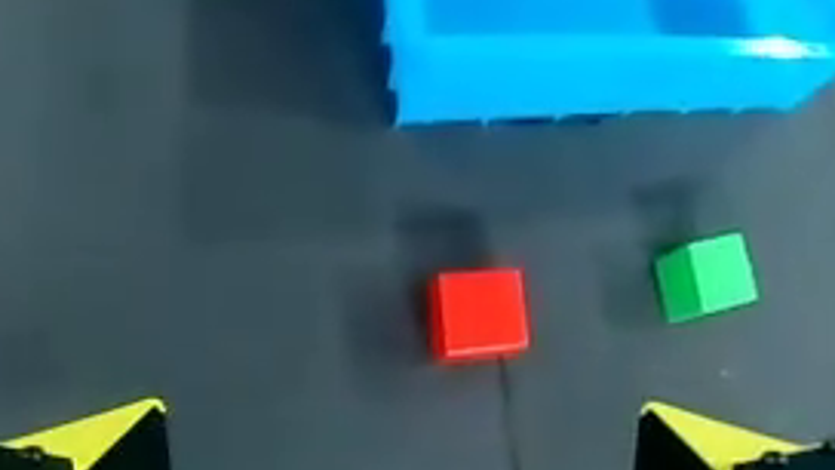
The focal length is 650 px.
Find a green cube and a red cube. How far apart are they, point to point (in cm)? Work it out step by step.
Green cube: pixel (710, 271), depth ≈ 23.6 cm
Red cube: pixel (477, 302), depth ≈ 22.1 cm
Gap across the image ≈ 9.8 cm
Depth gap = 23.6 − 22.1 = 1.5 cm
Straight-line distance = √(gap across the image² + depth gap²) = √(9.8² + 1.5²) = 9.9 cm
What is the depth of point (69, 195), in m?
0.241
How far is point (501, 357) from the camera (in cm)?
24.3
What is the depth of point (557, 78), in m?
0.238
